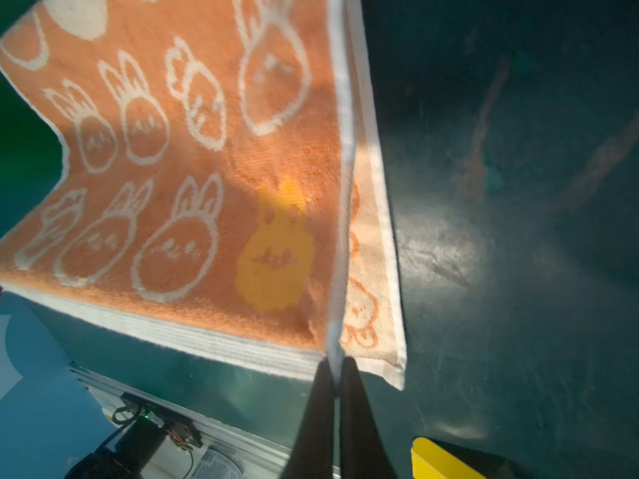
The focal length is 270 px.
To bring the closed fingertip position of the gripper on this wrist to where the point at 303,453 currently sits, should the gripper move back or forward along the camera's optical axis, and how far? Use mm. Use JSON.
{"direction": "back", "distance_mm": 35}

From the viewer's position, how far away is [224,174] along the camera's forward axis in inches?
5.43

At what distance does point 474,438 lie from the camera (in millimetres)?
213

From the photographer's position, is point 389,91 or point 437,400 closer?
point 389,91

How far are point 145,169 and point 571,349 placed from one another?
0.26 metres

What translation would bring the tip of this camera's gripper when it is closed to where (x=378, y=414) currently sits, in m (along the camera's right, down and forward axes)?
(0.050, 0.102, 0.151)

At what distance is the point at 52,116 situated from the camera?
19.8 centimetres

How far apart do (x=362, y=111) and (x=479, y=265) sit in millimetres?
98

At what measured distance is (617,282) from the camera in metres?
0.12

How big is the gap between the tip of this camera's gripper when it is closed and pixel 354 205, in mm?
89

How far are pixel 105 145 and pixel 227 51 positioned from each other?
12.0 cm

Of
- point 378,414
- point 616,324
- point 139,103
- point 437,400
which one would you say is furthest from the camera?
point 378,414

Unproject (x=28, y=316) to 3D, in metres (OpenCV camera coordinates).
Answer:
(-0.627, 0.155, 0.619)

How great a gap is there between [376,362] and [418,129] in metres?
0.17

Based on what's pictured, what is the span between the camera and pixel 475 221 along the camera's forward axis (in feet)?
0.44

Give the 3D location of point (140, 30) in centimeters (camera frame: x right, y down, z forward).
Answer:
(-9.0, -9.9, 13.4)

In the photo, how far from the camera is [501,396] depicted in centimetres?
18.1

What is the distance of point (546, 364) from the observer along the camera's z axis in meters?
0.16

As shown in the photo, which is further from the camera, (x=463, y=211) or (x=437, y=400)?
(x=437, y=400)

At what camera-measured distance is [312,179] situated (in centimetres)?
11.7

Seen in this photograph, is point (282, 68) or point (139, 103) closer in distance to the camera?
point (282, 68)

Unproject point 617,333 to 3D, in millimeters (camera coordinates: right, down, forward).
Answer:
(151, 44, 132)

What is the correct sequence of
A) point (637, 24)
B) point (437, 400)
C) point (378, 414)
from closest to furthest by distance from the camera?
point (637, 24) → point (437, 400) → point (378, 414)

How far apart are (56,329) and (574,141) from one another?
29.85 inches

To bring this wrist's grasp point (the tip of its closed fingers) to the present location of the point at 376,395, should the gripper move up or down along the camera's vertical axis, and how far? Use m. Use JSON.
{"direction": "down", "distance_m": 0.080}

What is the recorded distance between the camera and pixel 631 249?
112 mm

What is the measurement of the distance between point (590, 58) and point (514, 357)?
149mm
